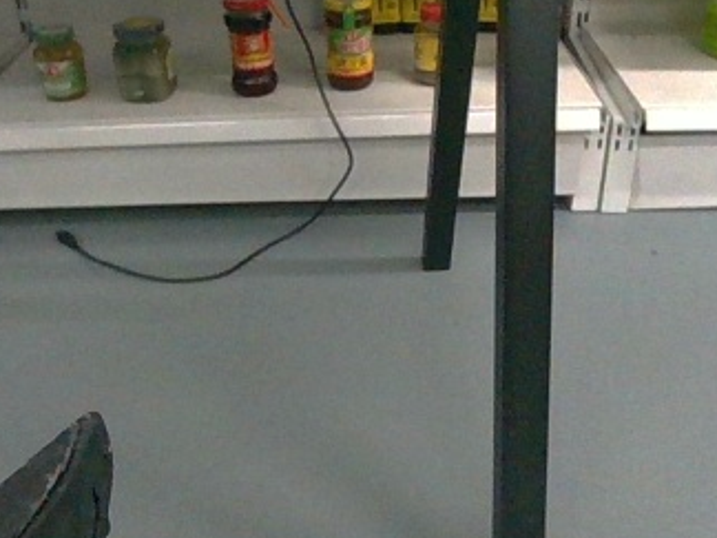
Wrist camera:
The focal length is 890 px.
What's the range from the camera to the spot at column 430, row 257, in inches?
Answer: 46.5
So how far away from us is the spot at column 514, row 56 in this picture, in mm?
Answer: 578
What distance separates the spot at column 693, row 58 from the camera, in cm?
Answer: 137.9
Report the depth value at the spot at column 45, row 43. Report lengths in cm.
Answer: 124.7
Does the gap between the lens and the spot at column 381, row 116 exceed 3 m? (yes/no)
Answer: no
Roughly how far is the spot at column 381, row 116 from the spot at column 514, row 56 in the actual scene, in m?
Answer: 0.641
